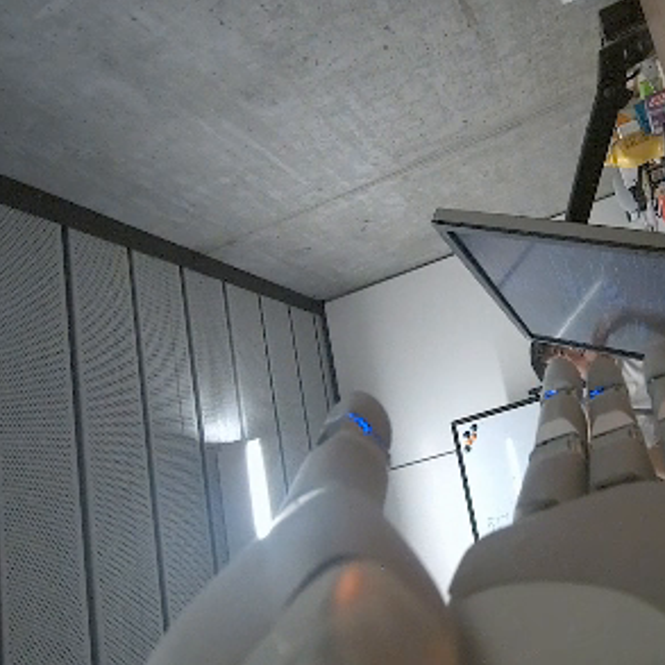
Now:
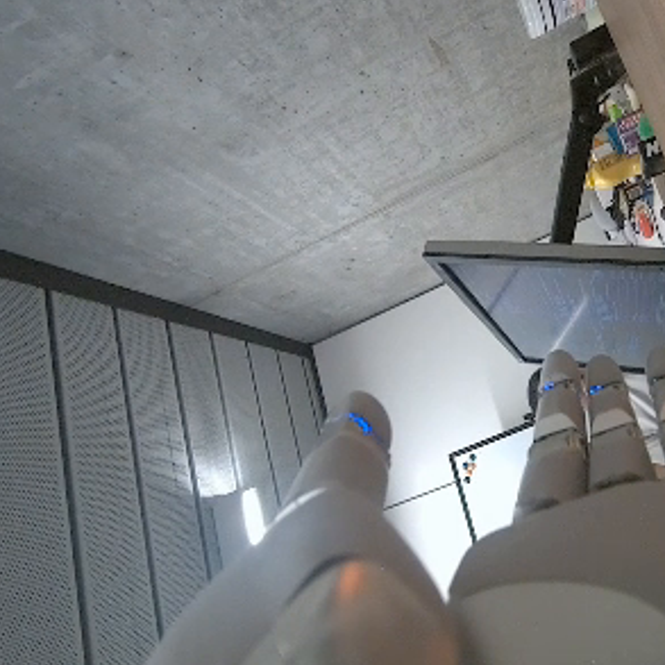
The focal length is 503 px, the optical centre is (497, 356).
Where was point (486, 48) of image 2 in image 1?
[517, 11]
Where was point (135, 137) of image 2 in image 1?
[154, 77]
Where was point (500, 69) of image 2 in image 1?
[529, 34]
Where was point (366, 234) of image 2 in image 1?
[383, 196]
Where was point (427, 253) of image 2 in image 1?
[437, 221]
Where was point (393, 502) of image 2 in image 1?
[396, 467]
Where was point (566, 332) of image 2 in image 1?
[576, 313]
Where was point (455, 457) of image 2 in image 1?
[457, 425]
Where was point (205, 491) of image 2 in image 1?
[211, 445]
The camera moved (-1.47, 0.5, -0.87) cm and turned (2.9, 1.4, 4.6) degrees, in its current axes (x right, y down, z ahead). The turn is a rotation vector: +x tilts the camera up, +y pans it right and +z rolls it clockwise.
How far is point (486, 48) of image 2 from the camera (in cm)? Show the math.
Match in image 1: (517, 11)
Lens distortion: small, but non-square pixels can throw off triangulation
Depth by eye ≈ 131.9 cm
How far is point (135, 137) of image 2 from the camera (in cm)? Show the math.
Match in image 1: (154, 77)
Lens distortion: small, but non-square pixels can throw off triangulation
Depth by eye ≈ 119.9 cm
